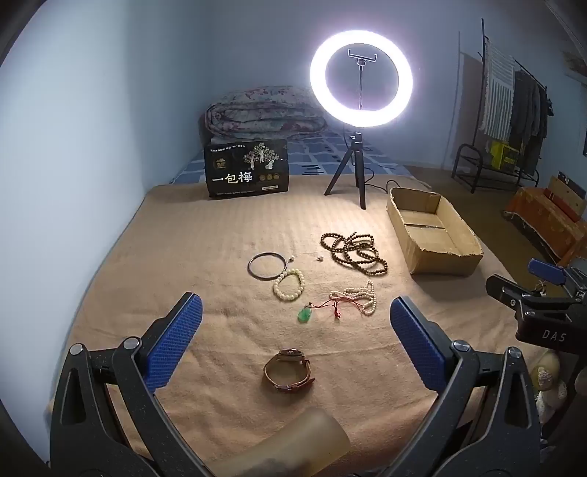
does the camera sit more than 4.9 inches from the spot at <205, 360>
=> Yes.
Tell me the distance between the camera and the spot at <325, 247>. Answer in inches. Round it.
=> Around 18 inches.
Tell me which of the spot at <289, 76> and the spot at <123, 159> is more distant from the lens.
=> The spot at <289, 76>.
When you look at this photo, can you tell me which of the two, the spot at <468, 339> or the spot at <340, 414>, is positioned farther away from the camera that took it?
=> The spot at <468, 339>.
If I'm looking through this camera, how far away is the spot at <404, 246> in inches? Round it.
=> Around 16 inches.
